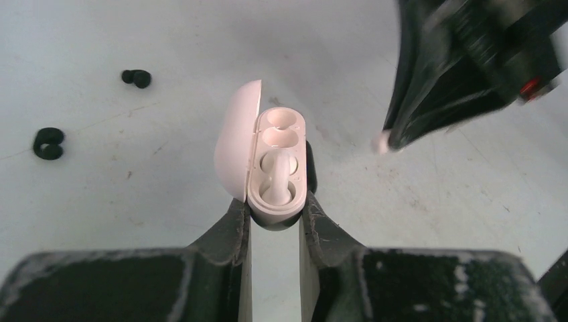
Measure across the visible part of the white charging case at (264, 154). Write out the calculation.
Real span ≈ 4.0 cm
Opposite edges: (214, 156), (304, 154)
Span in pixels = √((304 − 214)² + (156 − 154)²) = 90 px
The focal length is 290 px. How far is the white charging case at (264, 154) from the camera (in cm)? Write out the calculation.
Distance = focal length × real span ÷ span in pixels = 290 × 4.0 ÷ 90 = 12.9 cm
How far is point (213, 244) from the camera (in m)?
0.079
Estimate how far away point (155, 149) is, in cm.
24.9
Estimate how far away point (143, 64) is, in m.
0.295
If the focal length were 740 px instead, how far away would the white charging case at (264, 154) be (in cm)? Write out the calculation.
Distance = focal length × real span ÷ span in pixels = 740 × 4.0 ÷ 90 = 32.9 cm
